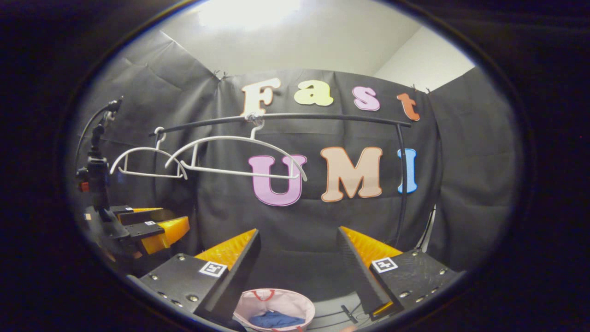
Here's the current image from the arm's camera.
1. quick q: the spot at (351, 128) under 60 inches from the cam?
yes
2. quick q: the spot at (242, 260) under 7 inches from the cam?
yes
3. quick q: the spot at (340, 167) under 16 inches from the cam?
no
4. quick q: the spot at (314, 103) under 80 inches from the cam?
yes
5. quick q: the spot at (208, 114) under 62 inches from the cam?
yes
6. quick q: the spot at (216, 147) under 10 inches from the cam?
no
